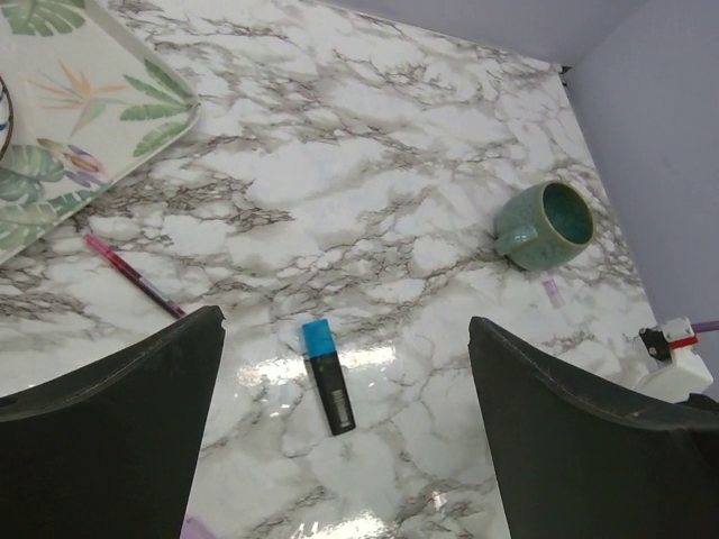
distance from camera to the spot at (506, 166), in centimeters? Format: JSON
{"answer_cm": 64.2}
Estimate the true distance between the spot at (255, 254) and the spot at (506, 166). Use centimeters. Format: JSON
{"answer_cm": 40.4}
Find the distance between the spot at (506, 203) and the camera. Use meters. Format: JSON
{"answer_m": 0.567}
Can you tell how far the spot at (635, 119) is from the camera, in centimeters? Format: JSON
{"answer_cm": 74.3}
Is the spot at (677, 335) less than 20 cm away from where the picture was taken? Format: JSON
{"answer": false}
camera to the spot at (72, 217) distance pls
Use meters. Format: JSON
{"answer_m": 0.369}
